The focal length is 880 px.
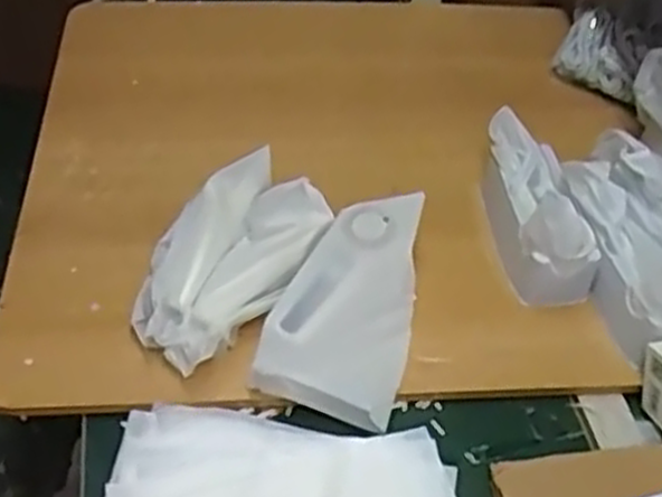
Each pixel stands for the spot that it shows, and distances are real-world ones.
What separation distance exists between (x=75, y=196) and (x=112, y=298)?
0.446 feet

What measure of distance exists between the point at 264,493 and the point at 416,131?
0.471 meters

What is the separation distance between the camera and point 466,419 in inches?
28.44

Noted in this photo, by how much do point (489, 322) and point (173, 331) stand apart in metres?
0.273

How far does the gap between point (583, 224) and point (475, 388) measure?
178 mm

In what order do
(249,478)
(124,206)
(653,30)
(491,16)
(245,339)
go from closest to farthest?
(249,478)
(245,339)
(124,206)
(653,30)
(491,16)

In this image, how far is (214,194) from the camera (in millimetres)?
777

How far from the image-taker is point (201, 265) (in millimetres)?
742

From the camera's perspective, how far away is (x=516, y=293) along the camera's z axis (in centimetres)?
79.8

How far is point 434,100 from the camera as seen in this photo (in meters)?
1.004

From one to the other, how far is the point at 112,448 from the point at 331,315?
20.3cm

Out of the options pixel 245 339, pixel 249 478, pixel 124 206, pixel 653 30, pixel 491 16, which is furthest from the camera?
pixel 491 16

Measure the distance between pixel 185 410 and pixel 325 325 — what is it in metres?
0.132

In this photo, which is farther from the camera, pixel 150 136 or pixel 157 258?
pixel 150 136

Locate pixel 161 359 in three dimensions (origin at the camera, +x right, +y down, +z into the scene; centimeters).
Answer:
(-13.8, 9.1, 71.5)

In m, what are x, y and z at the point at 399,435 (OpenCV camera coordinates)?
(0.055, 0.149, 0.697)

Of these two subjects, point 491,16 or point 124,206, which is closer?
point 124,206

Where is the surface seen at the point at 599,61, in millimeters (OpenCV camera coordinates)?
(313, -218, 1015)

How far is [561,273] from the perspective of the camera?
772 mm

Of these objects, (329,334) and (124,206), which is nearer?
(329,334)

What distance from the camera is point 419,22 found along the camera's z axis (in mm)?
1090

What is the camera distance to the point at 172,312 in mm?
719

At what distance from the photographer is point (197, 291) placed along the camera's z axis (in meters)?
0.729
